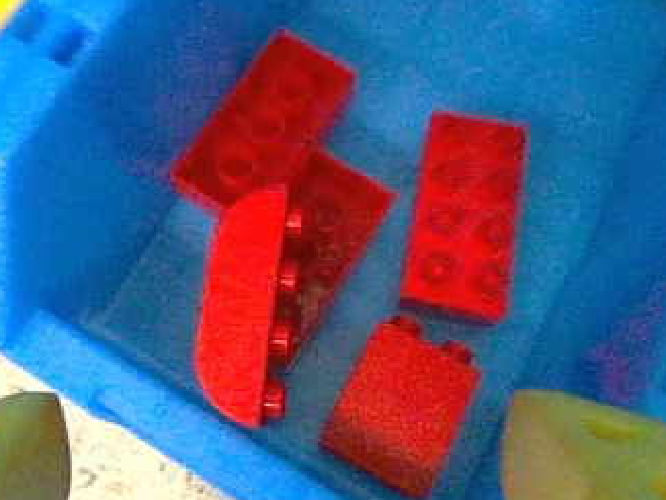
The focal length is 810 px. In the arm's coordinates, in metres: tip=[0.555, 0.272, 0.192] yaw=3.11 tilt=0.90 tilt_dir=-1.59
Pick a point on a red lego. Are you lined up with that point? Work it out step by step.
Red lego: pixel (394, 425)
Spot straight below the gripper: (289, 476)
Offset right in the picture ≈ 0.029 m
Offset up in the picture ≈ 0.014 m
Picture right, in the arm's axes = (cos(yaw), sin(yaw)) = (cos(3.11), sin(3.11)) = (-1.000, 0.032)
Picture up, in the arm's axes = (-sin(yaw), cos(yaw)) = (-0.032, -1.000)
Move = offset right * picture right + offset up * picture up = 0.029 * (-1.000, 0.032) + 0.014 * (-0.032, -1.000) = (-0.029, -0.013) m
Goal = tip + move = (0.555, 0.272) + (-0.029, -0.013) = (0.526, 0.259) m
Length of the move = sqrt((-0.029)^2 + (-0.013)^2) = 0.032 m
Lined up (within 0.02 m)? 0.032 >= 0.02, so no
